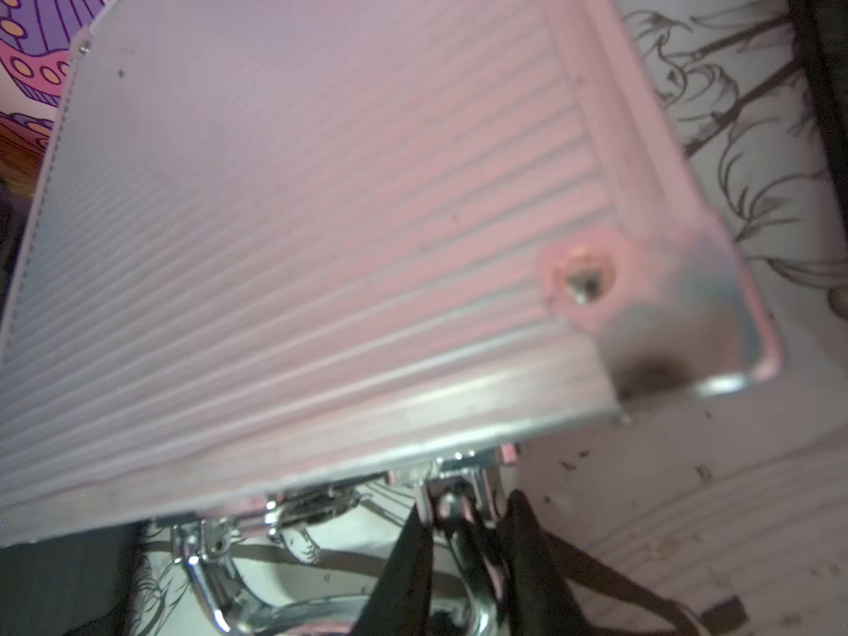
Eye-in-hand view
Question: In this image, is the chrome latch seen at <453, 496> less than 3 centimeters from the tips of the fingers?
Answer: Yep.

